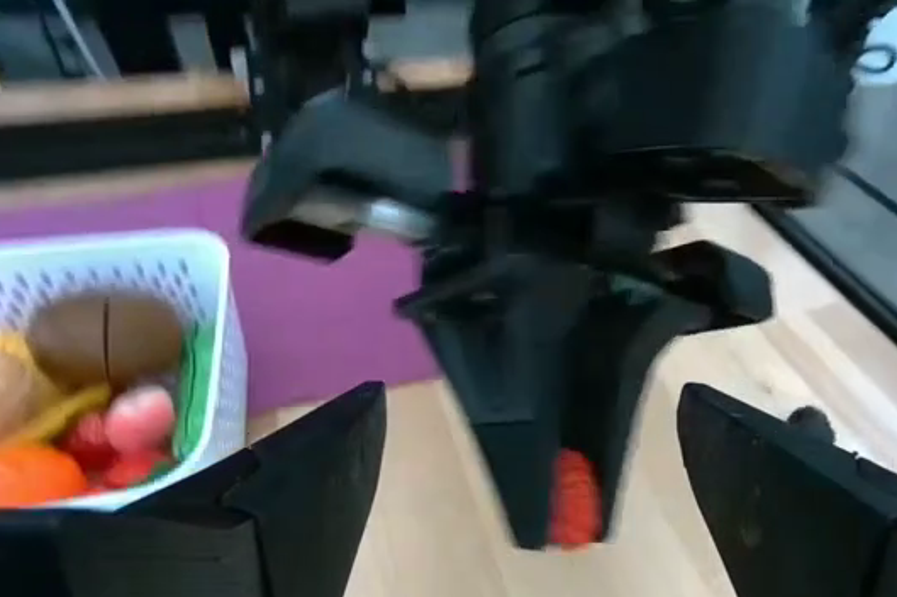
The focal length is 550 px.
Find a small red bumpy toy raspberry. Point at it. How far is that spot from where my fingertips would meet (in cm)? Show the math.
Where the fingertips would meet: at (535, 406), depth ≈ 11.0 cm
Small red bumpy toy raspberry: at (575, 506), depth ≈ 15.3 cm
Ahead = object depth - fingertip depth = 15.3 - 11.0 = 4.3 cm
Right of the fingertips ≈ 1.5 cm
Down from the fingertips ≈ 3.5 cm
Straight-line distance = √(ahead² + right² + down²) = √(4.3² + 1.5² + 3.5²) = 5.7 cm
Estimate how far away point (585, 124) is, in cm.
14.0
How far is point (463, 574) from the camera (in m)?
0.261
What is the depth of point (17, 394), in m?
0.242
